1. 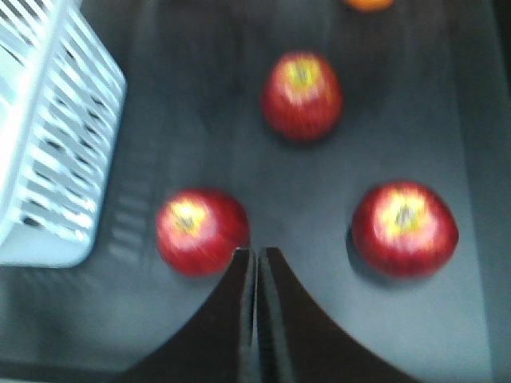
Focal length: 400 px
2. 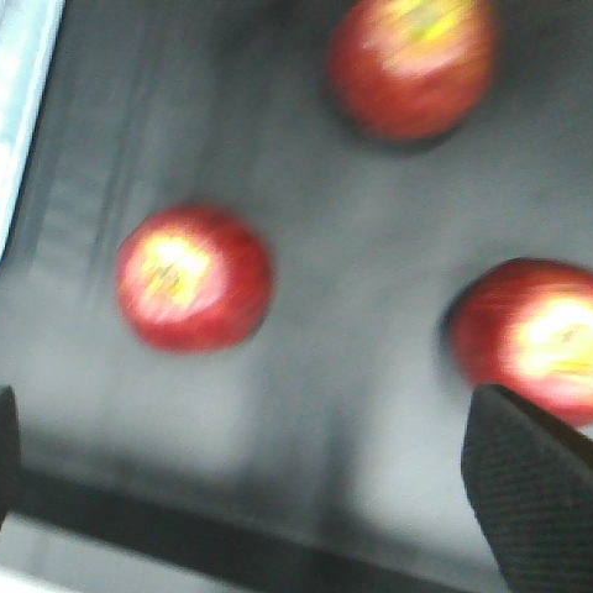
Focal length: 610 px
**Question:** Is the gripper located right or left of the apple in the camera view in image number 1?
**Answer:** left

